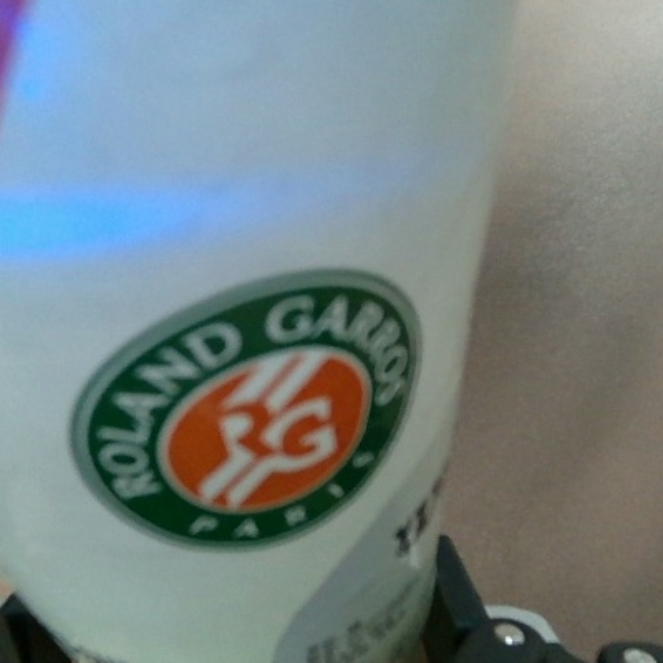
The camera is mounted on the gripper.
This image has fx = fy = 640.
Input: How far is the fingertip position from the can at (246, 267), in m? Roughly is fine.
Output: 0.13
